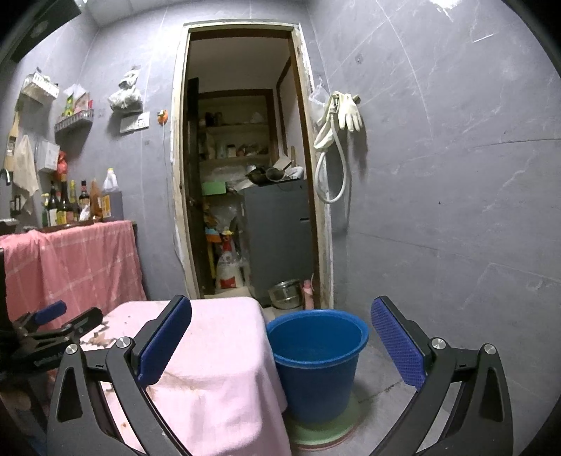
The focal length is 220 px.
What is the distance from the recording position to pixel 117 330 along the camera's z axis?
38.3cm

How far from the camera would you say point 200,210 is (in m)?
1.770

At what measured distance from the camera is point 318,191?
974 mm

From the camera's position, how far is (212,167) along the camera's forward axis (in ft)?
6.991

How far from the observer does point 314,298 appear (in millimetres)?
1305

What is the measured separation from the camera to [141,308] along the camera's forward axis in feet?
1.692

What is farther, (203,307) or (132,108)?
(132,108)

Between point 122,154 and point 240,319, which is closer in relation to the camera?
point 240,319

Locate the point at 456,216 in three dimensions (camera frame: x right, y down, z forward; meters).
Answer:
(0.510, -0.050, 0.458)

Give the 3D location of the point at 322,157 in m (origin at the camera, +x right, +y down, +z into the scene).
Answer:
(0.203, -0.354, 0.940)

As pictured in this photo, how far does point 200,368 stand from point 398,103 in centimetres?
93.9

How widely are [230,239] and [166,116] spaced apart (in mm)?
1299

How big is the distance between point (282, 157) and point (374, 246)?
1.565 metres

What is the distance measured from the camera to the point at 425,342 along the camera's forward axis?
0.063m

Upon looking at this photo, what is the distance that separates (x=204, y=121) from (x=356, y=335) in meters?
2.416

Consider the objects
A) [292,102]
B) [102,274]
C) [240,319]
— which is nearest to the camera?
[240,319]

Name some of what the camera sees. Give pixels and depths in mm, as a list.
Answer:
- metal bowl [286,288]: 1280 mm
- blue bucket [317,354]: 609 mm
- grey appliance [281,232]: 1463 mm
- open doorway [245,196]: 1371 mm

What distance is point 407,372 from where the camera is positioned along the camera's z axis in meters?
0.063
